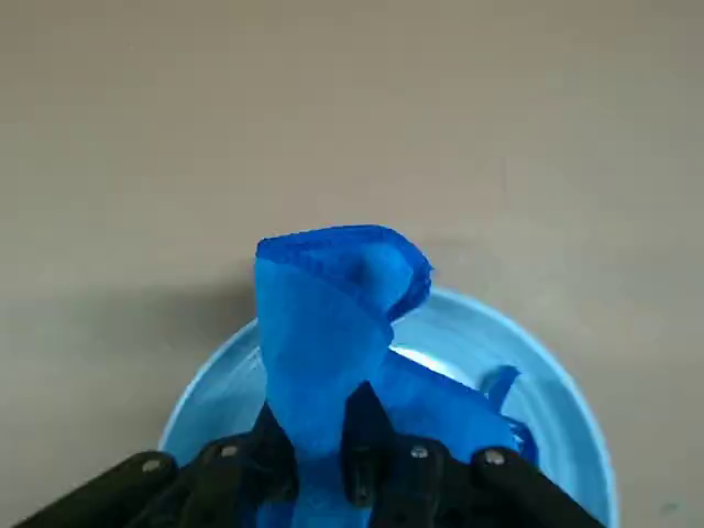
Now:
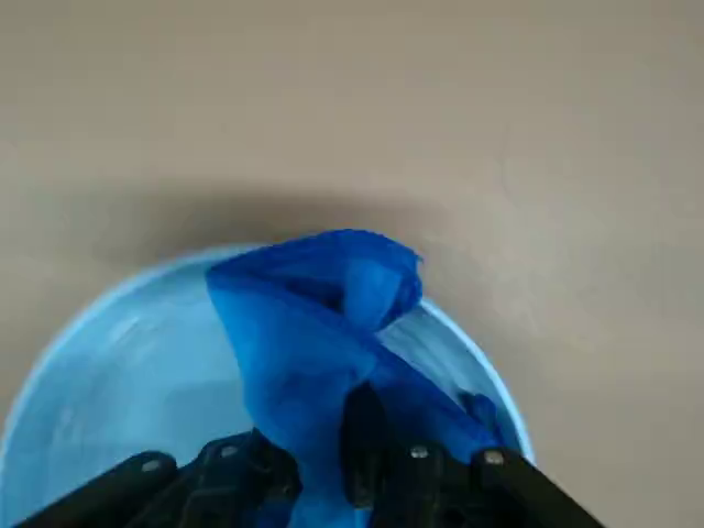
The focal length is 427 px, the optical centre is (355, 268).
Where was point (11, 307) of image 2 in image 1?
[127, 378]
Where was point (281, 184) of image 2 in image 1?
hidden
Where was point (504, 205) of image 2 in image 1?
[512, 221]
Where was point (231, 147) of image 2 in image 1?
[292, 216]
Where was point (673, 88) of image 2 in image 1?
[613, 115]
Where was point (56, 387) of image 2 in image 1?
[184, 435]
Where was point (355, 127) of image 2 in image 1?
[386, 183]
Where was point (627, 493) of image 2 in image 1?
[671, 438]
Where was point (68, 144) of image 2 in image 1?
[161, 236]
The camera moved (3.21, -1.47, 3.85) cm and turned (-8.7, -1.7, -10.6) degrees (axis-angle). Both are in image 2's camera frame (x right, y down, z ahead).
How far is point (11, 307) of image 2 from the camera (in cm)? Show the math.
Same point in image 1: (127, 378)
Lens distortion: small
Corrected for the turn = (127, 378) rotated by (8.7, 1.7, 10.6) degrees = (137, 269)
Parallax in x = 137 - 11 = 126 px
Pixels from centre = 137 - 355 = -218 px
Depth = (focal length × move right - pixels from centre × move ahead) / parallax = (427 × 3.21 - (-218) × 3.85) / 126 = (1370.67 - (-839.3)) / 126 = 2209.97 / 126 = 17.5 cm
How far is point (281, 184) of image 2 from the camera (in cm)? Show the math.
Same point in image 1: hidden, so can't triangulate
Estimated depth ≈ 16.9 cm
